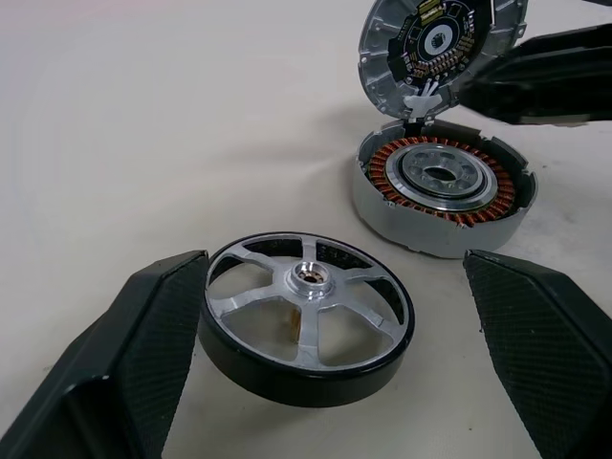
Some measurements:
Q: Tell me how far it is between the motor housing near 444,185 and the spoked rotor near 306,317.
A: 108mm
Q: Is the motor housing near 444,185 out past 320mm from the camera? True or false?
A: false
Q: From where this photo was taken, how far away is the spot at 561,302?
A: 68mm
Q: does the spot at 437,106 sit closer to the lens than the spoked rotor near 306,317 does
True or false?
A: false
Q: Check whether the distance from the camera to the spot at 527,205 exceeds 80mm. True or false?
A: true
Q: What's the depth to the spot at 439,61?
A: 196mm
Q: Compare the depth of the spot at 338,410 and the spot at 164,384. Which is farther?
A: the spot at 338,410
